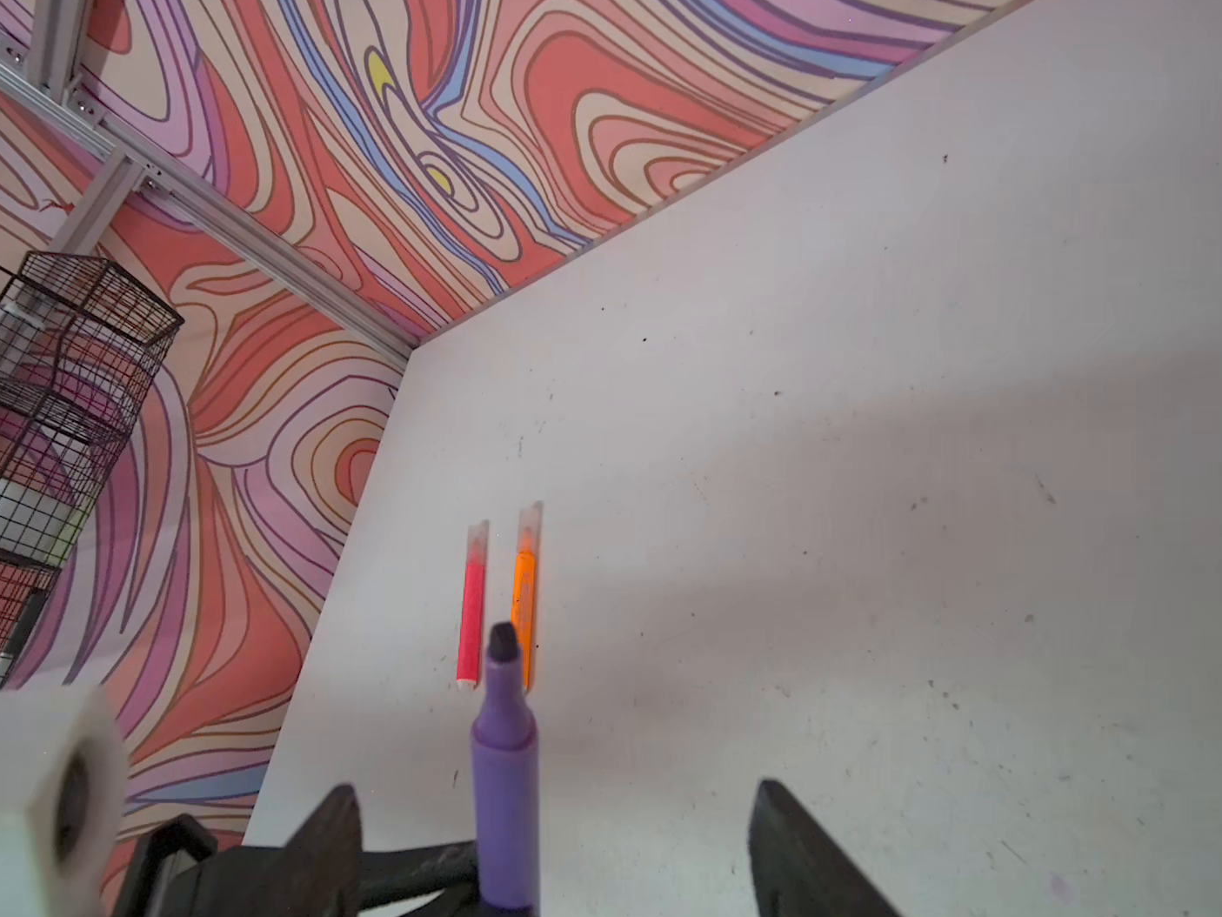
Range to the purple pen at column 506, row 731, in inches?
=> 4.7 inches
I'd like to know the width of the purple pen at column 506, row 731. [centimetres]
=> 1.4 centimetres
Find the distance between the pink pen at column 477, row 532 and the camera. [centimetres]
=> 52.2 centimetres
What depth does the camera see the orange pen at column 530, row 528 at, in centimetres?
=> 47.1 centimetres
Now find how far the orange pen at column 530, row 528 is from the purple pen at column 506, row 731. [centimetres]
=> 35.1 centimetres
